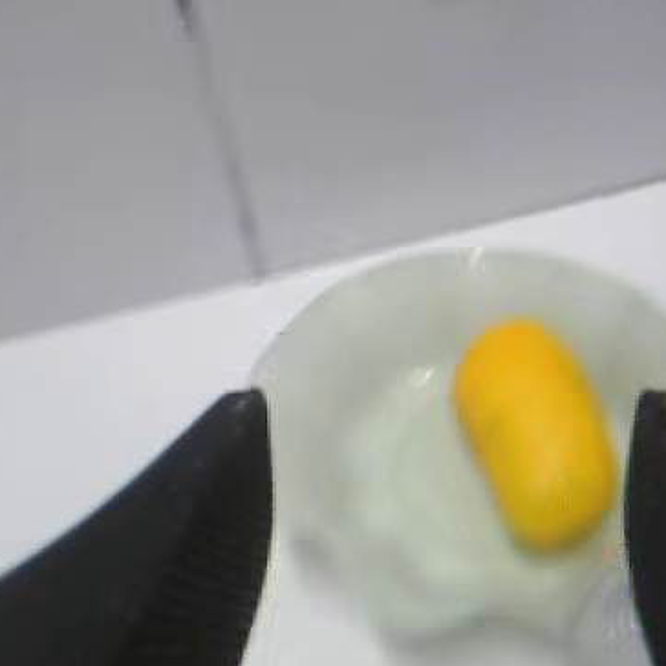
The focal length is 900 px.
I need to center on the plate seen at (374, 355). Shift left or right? Left.
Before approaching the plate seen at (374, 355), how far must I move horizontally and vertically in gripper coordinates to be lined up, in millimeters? Left: 32 mm, down: 156 mm.
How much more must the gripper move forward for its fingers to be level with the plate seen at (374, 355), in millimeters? 304 mm.
